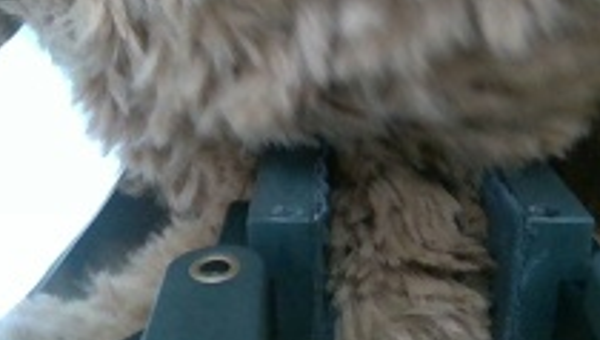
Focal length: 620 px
Of the two, the spot at pixel (392, 55) and the spot at pixel (187, 178), which is closest to the camera?
Pretty sure it's the spot at pixel (392, 55).
closest to cam between the spot at pixel (95, 187) and the spot at pixel (252, 124)?
The spot at pixel (252, 124) is nearer.
Is the spot at pixel (178, 12) at less than 5 cm from the camera?
No
The spot at pixel (92, 24) — depth in centimetres?
It's 8.6 cm away.
Need depth of the spot at pixel (332, 310) from the camera. I need it in centimetres.
Its depth is about 8.3 cm.
how far is it the spot at pixel (252, 124) to the spot at pixel (187, 178)
I need it in centimetres.
approx 1.7 cm
